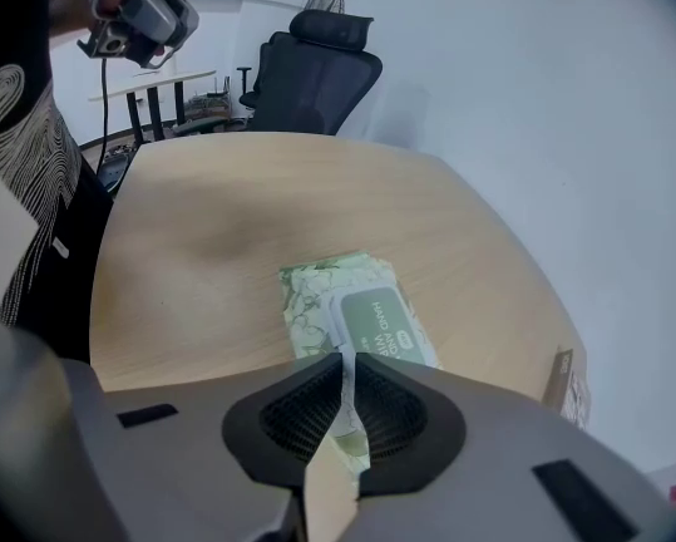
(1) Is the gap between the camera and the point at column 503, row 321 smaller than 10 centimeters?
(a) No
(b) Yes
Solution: a
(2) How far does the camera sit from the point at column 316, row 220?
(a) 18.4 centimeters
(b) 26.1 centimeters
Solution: b
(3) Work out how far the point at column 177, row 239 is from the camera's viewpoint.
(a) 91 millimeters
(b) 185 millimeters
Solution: b
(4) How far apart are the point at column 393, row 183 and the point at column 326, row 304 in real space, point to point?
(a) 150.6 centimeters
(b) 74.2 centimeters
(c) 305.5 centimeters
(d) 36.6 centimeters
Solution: d
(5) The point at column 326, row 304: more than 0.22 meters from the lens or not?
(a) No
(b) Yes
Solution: a
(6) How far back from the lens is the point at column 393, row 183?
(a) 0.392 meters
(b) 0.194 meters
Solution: a
